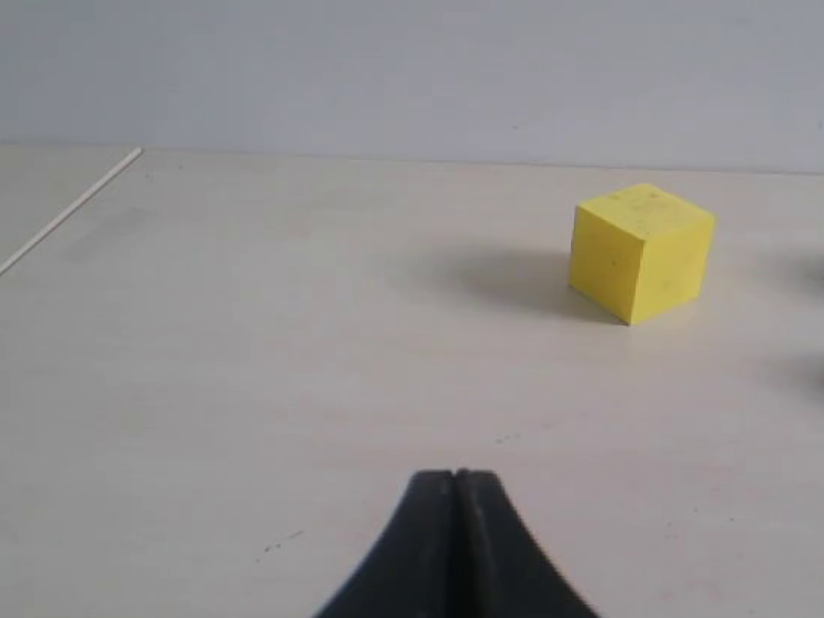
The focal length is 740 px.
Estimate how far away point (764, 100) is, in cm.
60.5
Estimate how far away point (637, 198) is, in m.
0.467
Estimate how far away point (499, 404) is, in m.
0.398
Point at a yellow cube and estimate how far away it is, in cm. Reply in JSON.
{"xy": [642, 250], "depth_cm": 42.6}
